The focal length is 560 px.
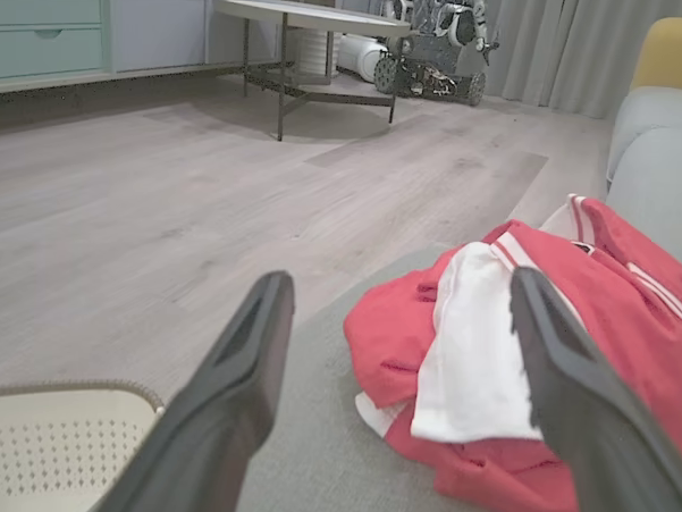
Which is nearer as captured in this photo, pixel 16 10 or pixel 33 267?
pixel 33 267

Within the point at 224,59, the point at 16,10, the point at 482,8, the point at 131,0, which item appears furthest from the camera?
the point at 482,8

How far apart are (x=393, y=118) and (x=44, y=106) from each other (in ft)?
4.846

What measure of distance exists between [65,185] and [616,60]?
3.198 metres

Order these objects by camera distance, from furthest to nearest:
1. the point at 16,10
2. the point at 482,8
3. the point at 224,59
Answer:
the point at 482,8 > the point at 224,59 > the point at 16,10

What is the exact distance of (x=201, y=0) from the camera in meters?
2.331

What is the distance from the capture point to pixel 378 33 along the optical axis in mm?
2050

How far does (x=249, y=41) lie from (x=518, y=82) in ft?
6.208

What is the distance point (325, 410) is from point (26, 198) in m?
1.353

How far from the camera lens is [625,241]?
0.350 m

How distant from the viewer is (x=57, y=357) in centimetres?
92.4

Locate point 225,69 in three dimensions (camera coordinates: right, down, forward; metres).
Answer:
(-0.536, -0.874, 2.635)

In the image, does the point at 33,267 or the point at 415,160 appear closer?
the point at 33,267

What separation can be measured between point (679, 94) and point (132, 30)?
7.215ft

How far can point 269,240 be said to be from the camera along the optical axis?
53.50 inches

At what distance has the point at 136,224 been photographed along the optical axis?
1.367 metres

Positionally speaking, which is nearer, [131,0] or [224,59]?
[131,0]

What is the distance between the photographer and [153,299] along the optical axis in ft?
3.585

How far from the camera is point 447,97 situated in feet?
10.728

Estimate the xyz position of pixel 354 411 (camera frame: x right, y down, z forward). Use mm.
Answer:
(9, 93, 336)

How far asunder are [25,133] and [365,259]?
1.282m

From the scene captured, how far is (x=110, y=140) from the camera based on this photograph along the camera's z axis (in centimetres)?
191.4

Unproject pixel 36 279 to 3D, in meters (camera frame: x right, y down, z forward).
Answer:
(-0.576, 0.045, 1.111)
